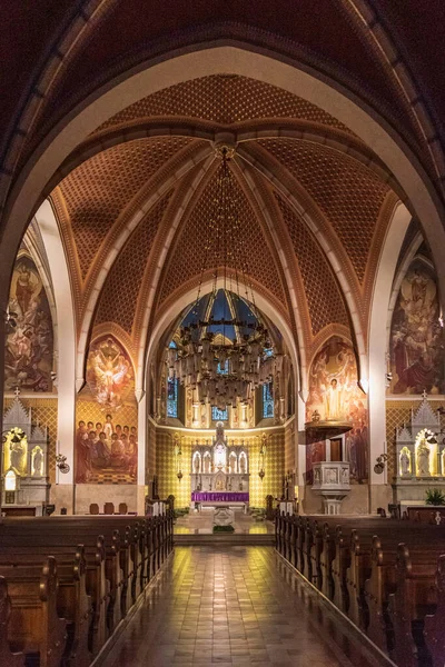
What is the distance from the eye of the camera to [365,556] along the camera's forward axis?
8.20 metres

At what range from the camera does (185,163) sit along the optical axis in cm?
2211

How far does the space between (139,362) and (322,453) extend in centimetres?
653

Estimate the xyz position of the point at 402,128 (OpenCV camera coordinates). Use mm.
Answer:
(3347, -3823, 14945)

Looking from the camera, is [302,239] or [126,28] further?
[302,239]

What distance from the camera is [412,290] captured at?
24.0 meters

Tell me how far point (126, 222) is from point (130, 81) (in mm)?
8473

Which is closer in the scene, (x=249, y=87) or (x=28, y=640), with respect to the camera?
(x=28, y=640)

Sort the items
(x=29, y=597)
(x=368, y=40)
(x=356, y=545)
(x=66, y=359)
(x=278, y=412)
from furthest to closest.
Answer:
(x=278, y=412) → (x=66, y=359) → (x=368, y=40) → (x=356, y=545) → (x=29, y=597)

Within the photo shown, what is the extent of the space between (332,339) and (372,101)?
465 inches

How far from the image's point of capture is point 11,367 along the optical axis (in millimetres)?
24219

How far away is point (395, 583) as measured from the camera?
713 cm

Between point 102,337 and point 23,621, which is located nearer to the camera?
point 23,621

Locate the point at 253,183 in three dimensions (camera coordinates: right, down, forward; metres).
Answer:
(0.90, -4.40, 23.59)

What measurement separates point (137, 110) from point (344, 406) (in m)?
11.6

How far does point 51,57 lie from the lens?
13.2 meters

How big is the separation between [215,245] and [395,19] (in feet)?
44.3

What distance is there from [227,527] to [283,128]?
39.4 feet

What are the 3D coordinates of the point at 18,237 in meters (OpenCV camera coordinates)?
(-3.75, -1.77, 14.73)

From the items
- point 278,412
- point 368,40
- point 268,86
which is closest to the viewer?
point 368,40

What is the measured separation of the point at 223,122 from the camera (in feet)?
66.1

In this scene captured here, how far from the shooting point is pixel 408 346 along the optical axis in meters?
24.1

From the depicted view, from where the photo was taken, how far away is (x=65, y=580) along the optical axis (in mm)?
6199
